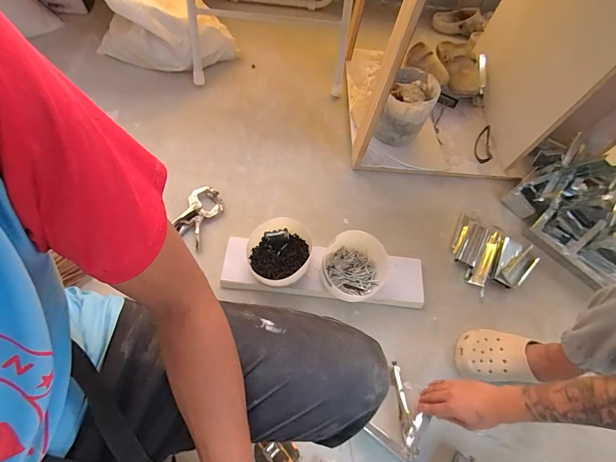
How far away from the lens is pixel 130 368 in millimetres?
377

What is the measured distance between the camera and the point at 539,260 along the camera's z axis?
0.84 metres

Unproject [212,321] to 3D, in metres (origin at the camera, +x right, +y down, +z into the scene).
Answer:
(-0.101, 0.095, 0.336)

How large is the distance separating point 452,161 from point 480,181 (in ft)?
0.33

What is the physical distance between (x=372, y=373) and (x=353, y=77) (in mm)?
1050

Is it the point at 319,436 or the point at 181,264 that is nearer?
the point at 181,264

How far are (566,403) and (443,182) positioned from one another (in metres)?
0.63

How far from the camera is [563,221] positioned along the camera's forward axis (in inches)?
34.66

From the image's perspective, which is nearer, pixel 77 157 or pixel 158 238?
pixel 77 157

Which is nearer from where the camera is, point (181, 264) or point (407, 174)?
point (181, 264)

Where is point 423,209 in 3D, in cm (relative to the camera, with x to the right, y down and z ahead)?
(32.6, -6.0, 89.4)

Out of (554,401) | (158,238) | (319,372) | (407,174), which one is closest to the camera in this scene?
(158,238)

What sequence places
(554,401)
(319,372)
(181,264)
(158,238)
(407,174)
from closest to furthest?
1. (158,238)
2. (181,264)
3. (319,372)
4. (554,401)
5. (407,174)

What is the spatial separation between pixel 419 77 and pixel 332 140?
0.30 metres

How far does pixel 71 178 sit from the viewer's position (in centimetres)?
20.3

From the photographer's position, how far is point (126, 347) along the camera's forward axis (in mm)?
388

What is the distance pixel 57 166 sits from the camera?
0.635ft

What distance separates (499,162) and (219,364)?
3.198ft

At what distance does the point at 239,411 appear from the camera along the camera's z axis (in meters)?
0.34

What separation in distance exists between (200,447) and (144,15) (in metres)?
1.01

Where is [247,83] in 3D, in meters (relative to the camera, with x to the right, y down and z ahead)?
(-0.200, -0.489, 1.058)

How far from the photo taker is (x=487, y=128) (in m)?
1.00

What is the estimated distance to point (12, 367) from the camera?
23.3 centimetres
